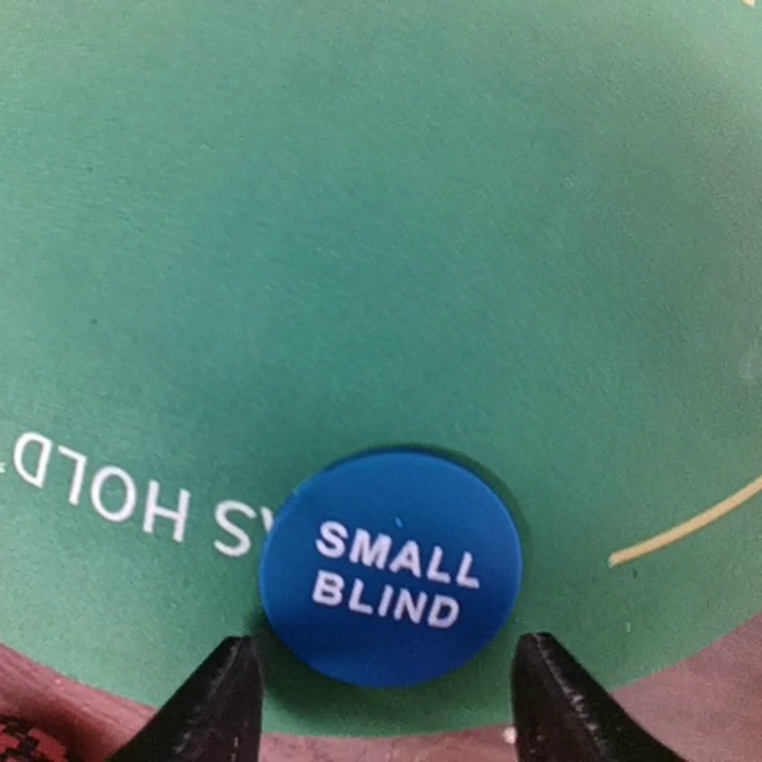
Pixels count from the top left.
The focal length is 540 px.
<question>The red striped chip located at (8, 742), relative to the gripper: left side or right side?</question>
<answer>left</answer>
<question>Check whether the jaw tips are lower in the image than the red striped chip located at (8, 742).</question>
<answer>no</answer>
